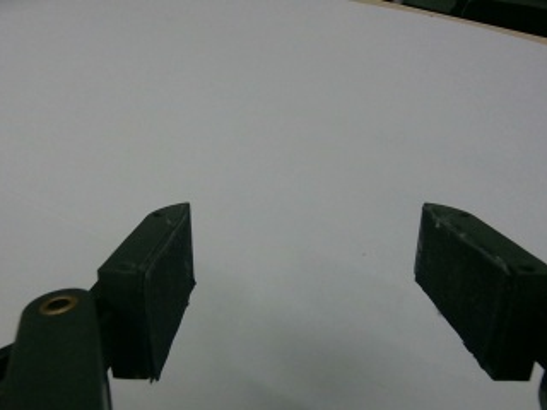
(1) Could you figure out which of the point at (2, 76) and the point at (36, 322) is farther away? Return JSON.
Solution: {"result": "point at (2, 76)"}
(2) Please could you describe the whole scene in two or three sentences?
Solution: A plain, pale surface fills most of the view, with a light tan edge and a dark area beyond it at the top right. Two dark gripper fingers reach in from the lower left and lower right, with a gap between them. Nothing is held between the fingers, and soft shadows fall on the surface near the bottom.
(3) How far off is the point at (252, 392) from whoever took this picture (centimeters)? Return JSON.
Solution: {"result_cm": 13.7}
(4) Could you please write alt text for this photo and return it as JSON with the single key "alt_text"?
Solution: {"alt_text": "Two dark gripper fingers held open over a plain, pale surface."}
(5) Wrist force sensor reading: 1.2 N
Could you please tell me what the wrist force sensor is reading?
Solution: The wrist force sensor is reading 1.2 N.
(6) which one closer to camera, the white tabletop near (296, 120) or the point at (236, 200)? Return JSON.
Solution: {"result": "point at (236, 200)"}
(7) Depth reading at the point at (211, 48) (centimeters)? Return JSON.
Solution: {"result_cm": 32.5}
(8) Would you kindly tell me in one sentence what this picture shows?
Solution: The picture shows the two dark fingers of an open gripper above a bare, whitish surface.
